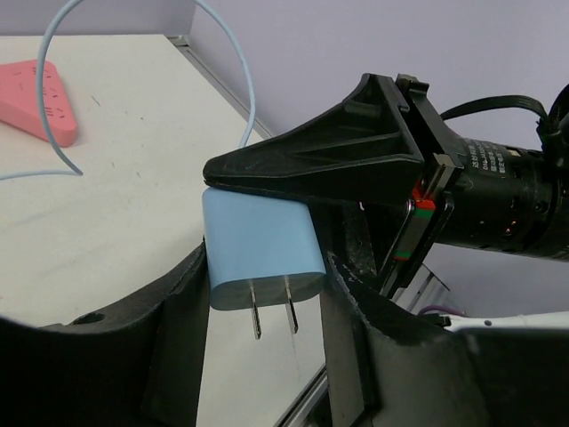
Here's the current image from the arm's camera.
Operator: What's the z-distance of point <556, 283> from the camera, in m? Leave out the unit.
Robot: 0.548
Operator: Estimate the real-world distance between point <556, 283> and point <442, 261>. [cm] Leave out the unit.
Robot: 17.3
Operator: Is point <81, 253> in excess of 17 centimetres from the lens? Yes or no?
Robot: yes
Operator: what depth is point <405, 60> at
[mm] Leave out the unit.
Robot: 555
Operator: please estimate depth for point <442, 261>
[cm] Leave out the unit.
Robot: 65.7
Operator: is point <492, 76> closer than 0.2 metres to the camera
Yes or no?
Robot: no
